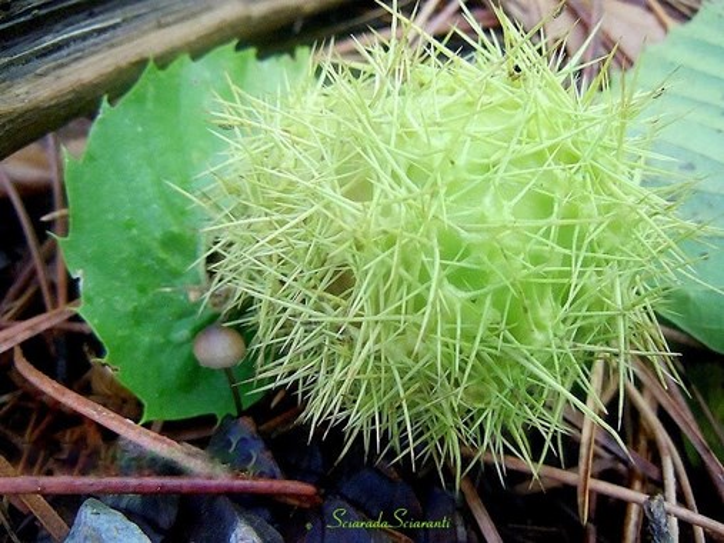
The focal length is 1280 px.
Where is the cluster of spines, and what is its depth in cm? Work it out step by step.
Pixel: (440, 245)
Edge pixels: (213, 206), (671, 275)
Span in pixels = √((671 - 213)² + (275 - 206)²) = 463 px
Physical span ≈ 6.6 cm
Distance from the camera = focal length · physical span / span in pixels = 1280 · 6.6 / 463 = 18.2 cm
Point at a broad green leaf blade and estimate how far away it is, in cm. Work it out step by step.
Pixel: (157, 227)
Edge pixels: (146, 419), (174, 62)
Span in pixels = √((174 - 146)² + (419 - 62)²) = 358 px
Physical span ≈ 6.0 cm
Distance from the camera = focal length · physical span / span in pixels = 1280 · 6.0 / 358 = 21.5 cm
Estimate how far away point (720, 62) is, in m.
0.23
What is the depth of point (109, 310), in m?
0.21
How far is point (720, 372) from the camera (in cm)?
22.5
